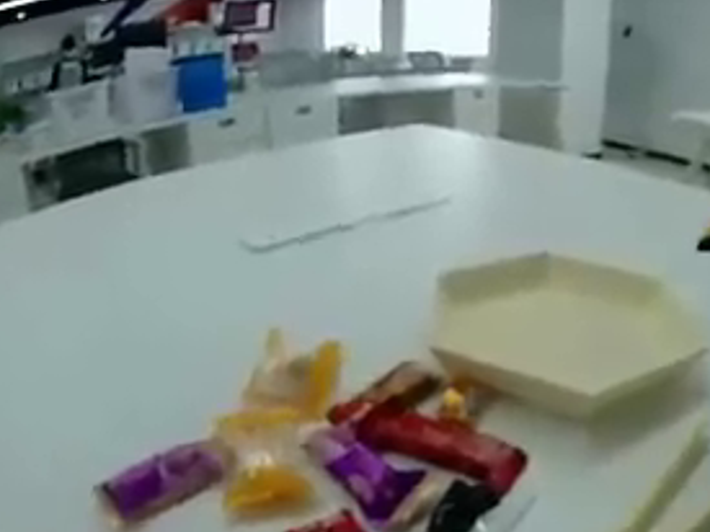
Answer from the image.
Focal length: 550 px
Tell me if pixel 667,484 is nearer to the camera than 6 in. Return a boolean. false
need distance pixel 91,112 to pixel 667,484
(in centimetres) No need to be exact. 249 cm
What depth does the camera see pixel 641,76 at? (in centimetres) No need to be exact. 439 cm
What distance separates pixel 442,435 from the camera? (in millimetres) 293 mm
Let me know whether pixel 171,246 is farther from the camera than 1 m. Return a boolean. false
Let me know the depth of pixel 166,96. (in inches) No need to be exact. 97 in
